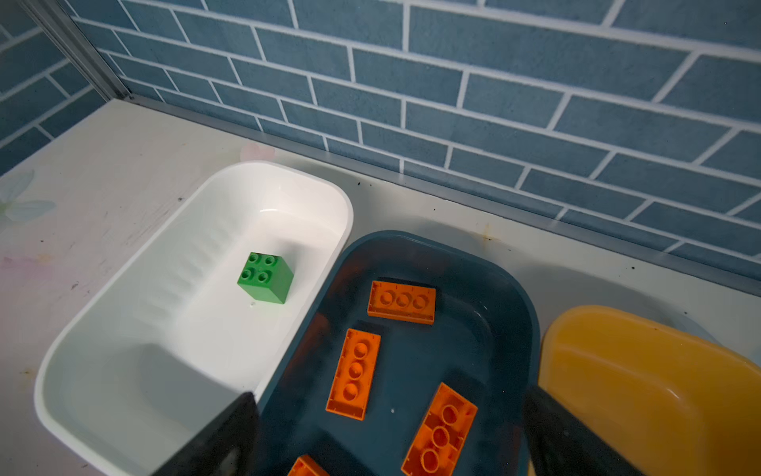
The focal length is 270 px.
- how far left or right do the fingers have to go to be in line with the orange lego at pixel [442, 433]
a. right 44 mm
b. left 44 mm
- a
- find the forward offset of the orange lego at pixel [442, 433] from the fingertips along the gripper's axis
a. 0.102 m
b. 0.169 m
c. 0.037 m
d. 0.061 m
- d
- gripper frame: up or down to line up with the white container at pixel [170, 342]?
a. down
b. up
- a
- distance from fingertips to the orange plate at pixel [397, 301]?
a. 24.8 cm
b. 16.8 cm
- b
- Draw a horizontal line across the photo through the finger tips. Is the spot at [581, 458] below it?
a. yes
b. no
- a
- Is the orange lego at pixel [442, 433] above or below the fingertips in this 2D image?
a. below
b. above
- a
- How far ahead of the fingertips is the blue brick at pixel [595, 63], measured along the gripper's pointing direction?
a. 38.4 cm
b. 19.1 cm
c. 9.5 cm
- b
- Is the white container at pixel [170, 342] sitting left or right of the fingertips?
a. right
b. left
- b
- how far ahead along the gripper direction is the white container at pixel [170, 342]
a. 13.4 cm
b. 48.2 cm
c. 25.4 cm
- a
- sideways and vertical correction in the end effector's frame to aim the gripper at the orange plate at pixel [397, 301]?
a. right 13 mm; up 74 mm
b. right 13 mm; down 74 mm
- b
